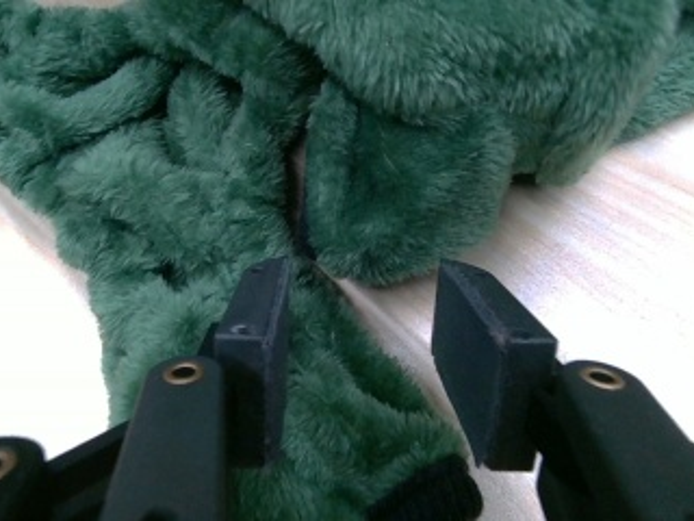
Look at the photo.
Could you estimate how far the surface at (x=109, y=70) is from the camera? Approximately 125 millimeters.
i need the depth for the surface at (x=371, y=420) Approximately 82 millimeters.
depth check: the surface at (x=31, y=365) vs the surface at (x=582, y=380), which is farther The surface at (x=31, y=365).
